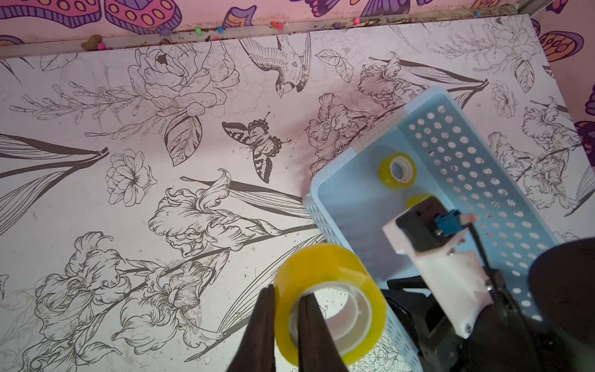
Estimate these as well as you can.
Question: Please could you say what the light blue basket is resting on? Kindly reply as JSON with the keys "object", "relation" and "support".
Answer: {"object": "light blue basket", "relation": "on", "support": "white surface with a floral pattern"}

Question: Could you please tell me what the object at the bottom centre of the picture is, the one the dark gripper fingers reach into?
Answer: It is a yellow roll of tape.

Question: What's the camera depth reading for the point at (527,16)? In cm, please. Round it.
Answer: 41 centimeters or so.

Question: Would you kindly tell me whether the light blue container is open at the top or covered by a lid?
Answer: The light blue container is open at the top.

